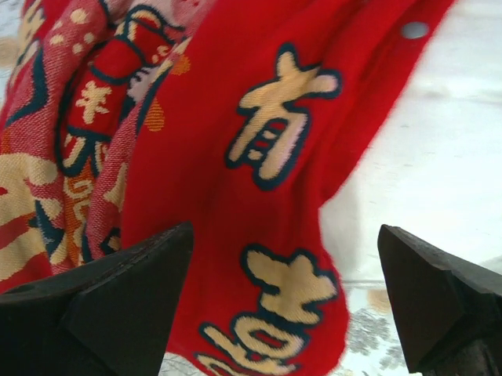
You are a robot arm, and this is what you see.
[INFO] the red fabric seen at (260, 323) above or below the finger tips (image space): Below.
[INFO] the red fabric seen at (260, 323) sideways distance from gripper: Left 0.4 inches.
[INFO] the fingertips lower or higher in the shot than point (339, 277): Higher.
